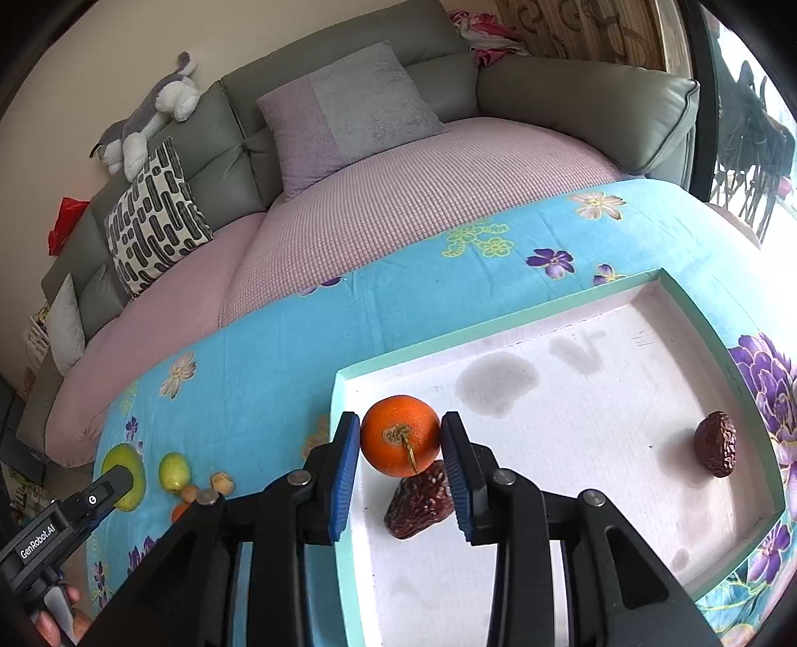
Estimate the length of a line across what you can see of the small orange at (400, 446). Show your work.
True span ≈ 3.4 cm
Edges: (400, 395), (400, 477)
Span in the image = 477 − 395 = 82 px
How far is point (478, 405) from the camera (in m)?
0.207
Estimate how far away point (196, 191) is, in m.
0.724
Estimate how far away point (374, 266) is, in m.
0.349
